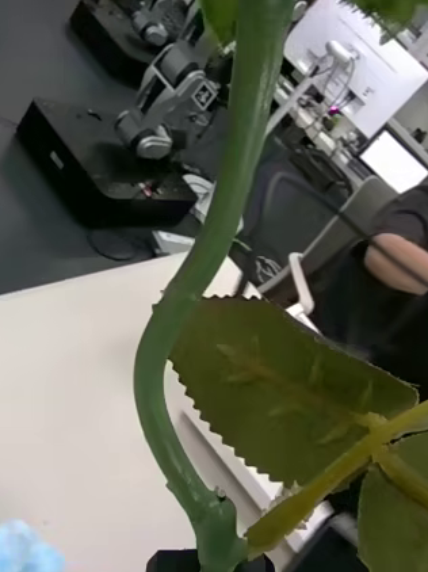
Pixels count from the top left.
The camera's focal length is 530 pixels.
Query: Give me the range from the camera to the spot at x=20, y=60. (Unit: cm) Round it.
Result: About 277 centimetres
Query: Give me the range from the camera to the spot at x=65, y=132. (Unit: cm) Round it.
Result: About 221 centimetres
Query: Give me the range from the camera to the spot at x=67, y=427. (Unit: cm) Round it.
Result: About 56 centimetres
Query: Give me the range from the camera to the spot at x=337, y=52. (Unit: cm) Round it.
Result: About 265 centimetres
Query: Give me the range from the camera to the spot at x=106, y=363. (Unit: cm) Round it.
Result: About 66 centimetres
Query: Give me the range from the camera to the spot at x=56, y=407. (Unit: cm) Round it.
Result: About 57 centimetres
